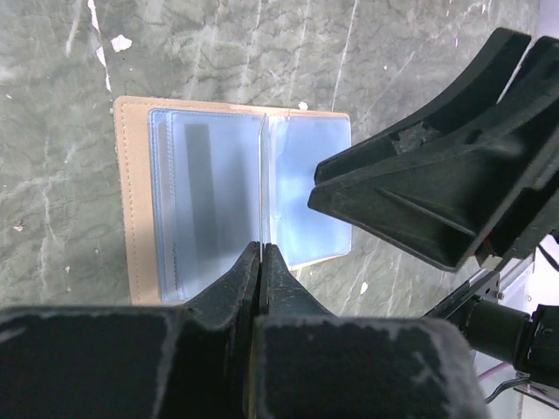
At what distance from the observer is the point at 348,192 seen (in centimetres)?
17.4

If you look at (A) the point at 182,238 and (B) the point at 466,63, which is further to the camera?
(B) the point at 466,63

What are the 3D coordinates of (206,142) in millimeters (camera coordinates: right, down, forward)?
(-38, -36, 179)

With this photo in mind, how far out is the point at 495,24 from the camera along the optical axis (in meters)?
0.395

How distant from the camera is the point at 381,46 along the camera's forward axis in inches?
10.47

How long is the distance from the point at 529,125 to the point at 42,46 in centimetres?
19.4

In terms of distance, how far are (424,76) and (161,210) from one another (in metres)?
0.267

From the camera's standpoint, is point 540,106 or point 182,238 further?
point 182,238

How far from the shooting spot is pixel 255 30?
0.630ft

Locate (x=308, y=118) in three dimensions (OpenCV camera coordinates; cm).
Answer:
(2.0, -6.1, 22.4)

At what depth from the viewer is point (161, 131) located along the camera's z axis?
6.48 inches

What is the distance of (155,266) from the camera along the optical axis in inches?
6.78

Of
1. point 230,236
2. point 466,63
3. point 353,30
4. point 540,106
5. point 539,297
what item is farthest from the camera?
point 539,297

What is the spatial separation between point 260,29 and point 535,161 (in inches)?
6.02

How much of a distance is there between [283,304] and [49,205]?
11.4 centimetres

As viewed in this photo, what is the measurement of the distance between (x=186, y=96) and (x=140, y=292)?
101 mm

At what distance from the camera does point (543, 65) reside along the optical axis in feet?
0.413

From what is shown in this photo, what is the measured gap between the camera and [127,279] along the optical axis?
6.47 inches

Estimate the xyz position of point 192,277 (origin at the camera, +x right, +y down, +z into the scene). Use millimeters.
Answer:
(-46, 35, 182)

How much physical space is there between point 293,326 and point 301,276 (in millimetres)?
208

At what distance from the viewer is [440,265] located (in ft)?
0.556

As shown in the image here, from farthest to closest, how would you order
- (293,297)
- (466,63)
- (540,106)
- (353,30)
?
(466,63), (353,30), (540,106), (293,297)
